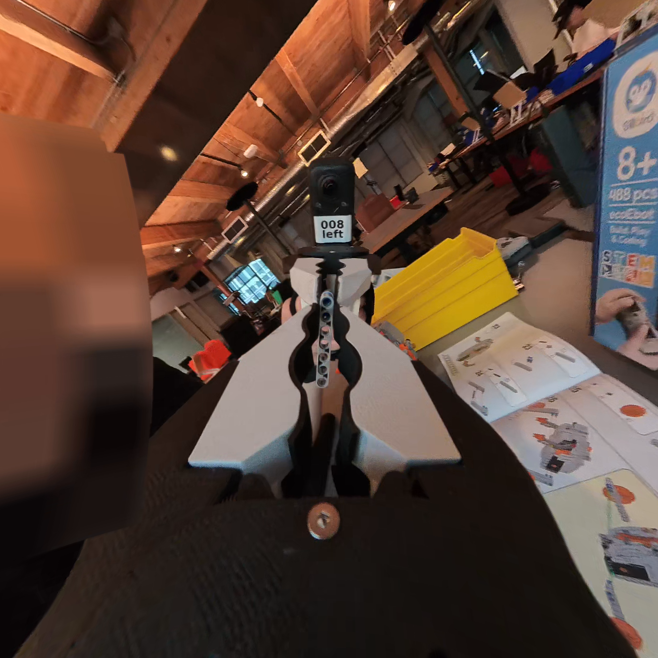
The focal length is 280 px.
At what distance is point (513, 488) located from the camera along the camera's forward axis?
59 millimetres

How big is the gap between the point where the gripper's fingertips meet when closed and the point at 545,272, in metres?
0.472

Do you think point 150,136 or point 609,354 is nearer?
point 609,354

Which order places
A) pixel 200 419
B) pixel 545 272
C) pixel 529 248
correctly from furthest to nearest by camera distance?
1. pixel 529 248
2. pixel 545 272
3. pixel 200 419

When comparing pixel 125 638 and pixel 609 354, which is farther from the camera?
pixel 609 354

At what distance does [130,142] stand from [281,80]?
10.262ft

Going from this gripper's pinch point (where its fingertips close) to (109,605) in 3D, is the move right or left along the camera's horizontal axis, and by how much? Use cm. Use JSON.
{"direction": "left", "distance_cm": 3.1}

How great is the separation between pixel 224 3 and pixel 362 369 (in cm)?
341.4

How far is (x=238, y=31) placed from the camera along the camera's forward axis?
223.4 cm

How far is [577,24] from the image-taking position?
2.200m

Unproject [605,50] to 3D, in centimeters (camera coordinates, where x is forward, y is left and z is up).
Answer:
(180.3, -180.8, 181.9)

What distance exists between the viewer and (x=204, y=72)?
2381mm

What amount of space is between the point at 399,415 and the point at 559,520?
0.737ft

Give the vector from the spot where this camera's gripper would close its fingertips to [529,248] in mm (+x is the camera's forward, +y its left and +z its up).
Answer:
(367, -380, 138)

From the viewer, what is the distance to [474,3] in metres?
4.725

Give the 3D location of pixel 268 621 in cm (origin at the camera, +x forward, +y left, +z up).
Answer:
(4.0, 0.9, -4.2)

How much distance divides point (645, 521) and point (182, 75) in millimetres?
3553

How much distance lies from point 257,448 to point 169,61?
3.534 m

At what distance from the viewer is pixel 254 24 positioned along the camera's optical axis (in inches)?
86.85

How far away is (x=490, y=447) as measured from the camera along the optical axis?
0.219 feet

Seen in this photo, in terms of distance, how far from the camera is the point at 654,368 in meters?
0.216

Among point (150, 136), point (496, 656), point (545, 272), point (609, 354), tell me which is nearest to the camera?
point (496, 656)

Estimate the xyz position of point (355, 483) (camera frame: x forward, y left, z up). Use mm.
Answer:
(361, -34, -202)

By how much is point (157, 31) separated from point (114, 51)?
16.93 inches

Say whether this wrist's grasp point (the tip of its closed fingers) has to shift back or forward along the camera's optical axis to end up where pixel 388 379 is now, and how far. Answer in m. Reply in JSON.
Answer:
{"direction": "back", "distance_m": 0.066}

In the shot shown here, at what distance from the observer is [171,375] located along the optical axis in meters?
0.450
